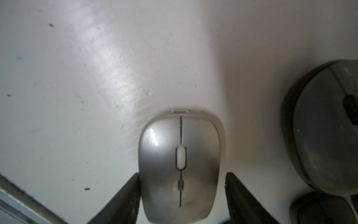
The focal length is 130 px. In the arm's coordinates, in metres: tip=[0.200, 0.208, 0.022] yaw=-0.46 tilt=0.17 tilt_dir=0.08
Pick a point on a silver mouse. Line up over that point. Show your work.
Silver mouse: at (179, 155)
Going straight down, the gripper lands at: (181, 182)
Offset right in the image ≈ -0.003 m
Offset up in the image ≈ 0.028 m
Image right, in the arm's axes = (cos(yaw), sin(yaw)) = (cos(-0.46), sin(-0.46)) = (0.896, -0.444)
Image up, in the arm's axes = (-sin(yaw), cos(yaw)) = (0.444, 0.896)
Move = offset right × image right + offset up × image up = -0.003 × (0.896, -0.444) + 0.028 × (0.444, 0.896) = (0.010, 0.026) m
Goal = tip + move = (0.200, 0.208) + (0.010, 0.026) = (0.210, 0.234) m
Distance to move = √(0.010² + 0.026²) = 0.028 m
Lined up before moving (within 0.02 m)? 0.028 ≥ 0.02, so no
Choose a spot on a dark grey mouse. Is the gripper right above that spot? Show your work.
Dark grey mouse: at (325, 126)
Going straight down, the gripper lands at: (181, 182)
Offset right in the image ≈ 0.094 m
Offset up in the image ≈ 0.042 m
Image right, in the arm's axes = (cos(yaw), sin(yaw)) = (cos(-0.46), sin(-0.46)) = (0.896, -0.444)
Image up, in the arm's axes = (-sin(yaw), cos(yaw)) = (0.444, 0.896)
Move = offset right × image right + offset up × image up = 0.094 × (0.896, -0.444) + 0.042 × (0.444, 0.896) = (0.103, -0.004) m
Goal = tip + move = (0.200, 0.208) + (0.103, -0.004) = (0.303, 0.204) m
Distance to move = √(0.103² + (-0.004)²) = 0.103 m
Lined up (within 0.02 m)? 0.103 ≥ 0.02, so no
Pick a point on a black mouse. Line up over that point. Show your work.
Black mouse: at (319, 209)
Going straight down, the gripper lands at: (181, 182)
Offset right in the image ≈ 0.145 m
Offset up in the image ≈ -0.056 m
Image right, in the arm's axes = (cos(yaw), sin(yaw)) = (cos(-0.46), sin(-0.46)) = (0.896, -0.444)
Image up, in the arm's axes = (-sin(yaw), cos(yaw)) = (0.444, 0.896)
Move = offset right × image right + offset up × image up = 0.145 × (0.896, -0.444) + (-0.056) × (0.444, 0.896) = (0.105, -0.115) m
Goal = tip + move = (0.200, 0.208) + (0.105, -0.115) = (0.305, 0.093) m
Distance to move = √(0.105² + (-0.115)²) = 0.156 m
Lined up before moving (within 0.02 m)? 0.156 ≥ 0.02, so no
